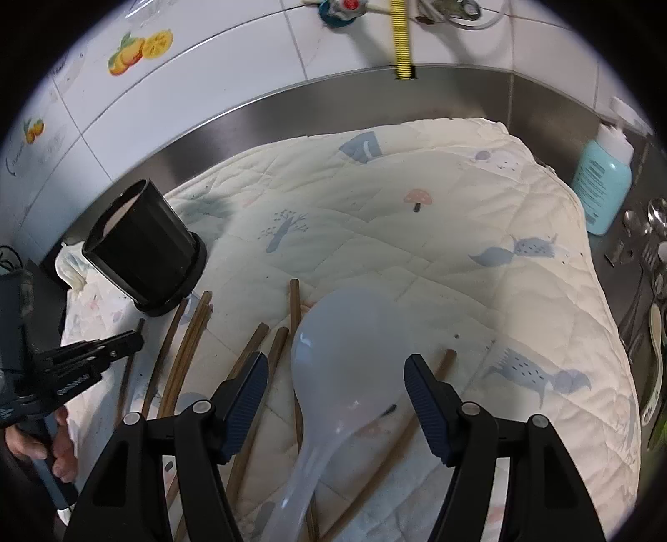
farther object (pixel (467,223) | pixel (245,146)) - Pixel (245,146).
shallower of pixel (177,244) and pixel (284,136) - Pixel (177,244).
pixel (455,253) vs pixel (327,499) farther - Pixel (455,253).
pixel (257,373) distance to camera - 10.0 cm.
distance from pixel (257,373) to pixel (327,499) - 9.5 cm.
